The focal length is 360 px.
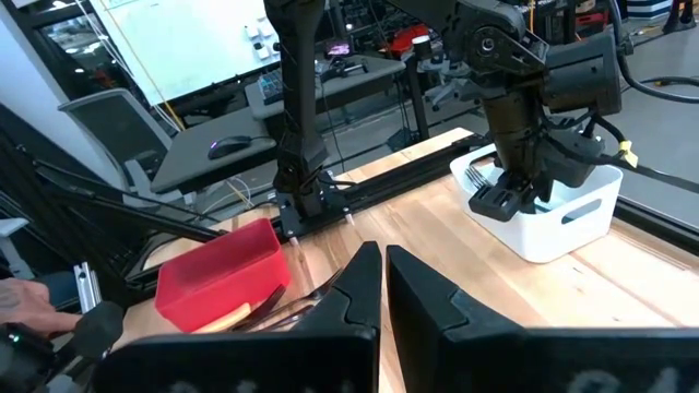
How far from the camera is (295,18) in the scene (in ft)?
1.435

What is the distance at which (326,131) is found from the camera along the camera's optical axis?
11.808 ft

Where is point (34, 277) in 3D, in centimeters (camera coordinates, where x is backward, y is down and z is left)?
(-153.6, 36.1, 141.4)

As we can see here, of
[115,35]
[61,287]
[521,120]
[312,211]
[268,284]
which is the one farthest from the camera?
[115,35]

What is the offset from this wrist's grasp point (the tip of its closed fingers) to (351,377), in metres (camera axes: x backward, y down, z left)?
(0.074, 0.000, 0.011)

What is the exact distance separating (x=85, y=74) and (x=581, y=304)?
3.833 m

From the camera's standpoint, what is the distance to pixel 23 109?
2509 millimetres

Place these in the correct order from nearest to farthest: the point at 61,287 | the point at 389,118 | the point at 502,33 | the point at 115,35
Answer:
the point at 502,33 → the point at 61,287 → the point at 115,35 → the point at 389,118

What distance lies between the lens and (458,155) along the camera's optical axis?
0.721m

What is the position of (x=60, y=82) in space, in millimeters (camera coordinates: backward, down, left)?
(-2803, -909, 2372)

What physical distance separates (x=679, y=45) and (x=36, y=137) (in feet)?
17.722

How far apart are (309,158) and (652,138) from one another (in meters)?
2.445

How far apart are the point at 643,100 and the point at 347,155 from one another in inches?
89.67

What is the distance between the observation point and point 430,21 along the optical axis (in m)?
0.378

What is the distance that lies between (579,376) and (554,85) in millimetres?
381

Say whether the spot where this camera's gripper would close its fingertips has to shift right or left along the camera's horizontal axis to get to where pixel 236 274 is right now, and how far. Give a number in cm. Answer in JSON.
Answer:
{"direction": "left", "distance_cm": 17.7}

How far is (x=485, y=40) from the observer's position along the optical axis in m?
0.353

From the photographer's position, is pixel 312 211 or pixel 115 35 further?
pixel 115 35

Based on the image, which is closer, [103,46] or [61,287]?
[61,287]

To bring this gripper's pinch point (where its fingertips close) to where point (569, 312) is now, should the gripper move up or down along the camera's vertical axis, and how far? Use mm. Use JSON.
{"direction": "down", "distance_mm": 106}

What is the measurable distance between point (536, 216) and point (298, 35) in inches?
14.55

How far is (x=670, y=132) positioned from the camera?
2.123 m

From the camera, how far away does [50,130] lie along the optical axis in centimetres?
261.6

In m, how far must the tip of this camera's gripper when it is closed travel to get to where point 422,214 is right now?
0.510

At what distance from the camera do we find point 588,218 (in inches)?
16.74

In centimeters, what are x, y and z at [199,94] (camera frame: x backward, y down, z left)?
(-315.4, -91.0, 140.8)

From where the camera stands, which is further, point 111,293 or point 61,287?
point 61,287
